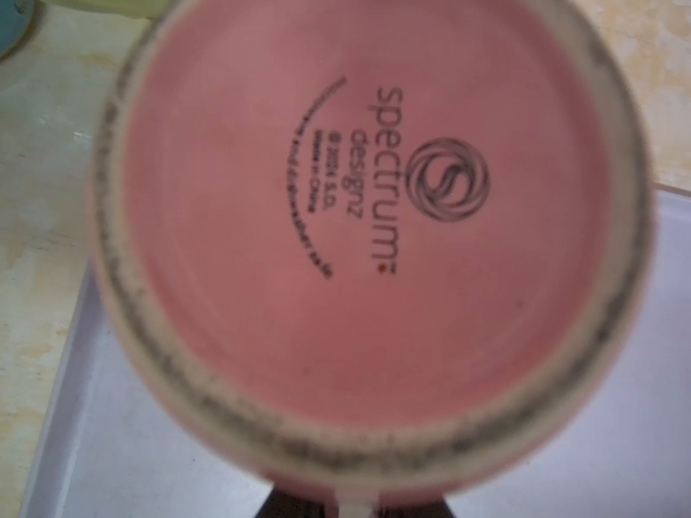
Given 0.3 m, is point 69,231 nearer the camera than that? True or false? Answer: True
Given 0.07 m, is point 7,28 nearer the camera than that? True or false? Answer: False
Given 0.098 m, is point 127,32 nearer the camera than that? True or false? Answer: False
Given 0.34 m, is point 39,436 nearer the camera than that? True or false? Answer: True
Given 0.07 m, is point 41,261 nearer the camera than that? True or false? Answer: False
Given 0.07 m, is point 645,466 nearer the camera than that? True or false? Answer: False
